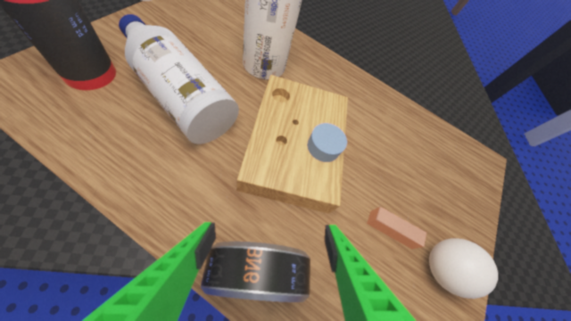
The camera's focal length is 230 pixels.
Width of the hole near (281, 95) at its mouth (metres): 0.024
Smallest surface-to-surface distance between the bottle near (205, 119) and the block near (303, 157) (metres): 0.022
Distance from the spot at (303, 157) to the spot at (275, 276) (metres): 0.138
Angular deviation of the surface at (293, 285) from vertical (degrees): 58
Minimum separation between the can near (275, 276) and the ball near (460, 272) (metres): 0.142
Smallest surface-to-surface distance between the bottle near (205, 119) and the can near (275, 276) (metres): 0.117
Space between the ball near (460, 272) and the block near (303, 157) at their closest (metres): 0.113
